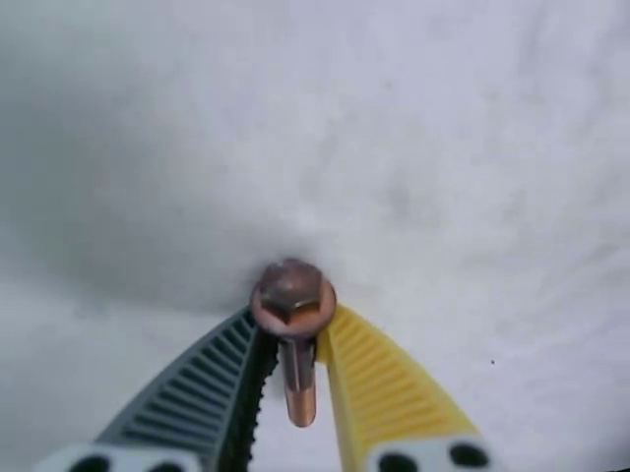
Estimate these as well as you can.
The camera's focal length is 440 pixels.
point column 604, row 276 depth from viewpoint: 13 centimetres.
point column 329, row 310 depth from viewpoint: 11 centimetres.
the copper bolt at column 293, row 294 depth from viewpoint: 10 centimetres.
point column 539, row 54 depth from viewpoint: 8 centimetres.
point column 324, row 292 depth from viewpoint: 11 centimetres.
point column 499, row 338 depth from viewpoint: 14 centimetres.
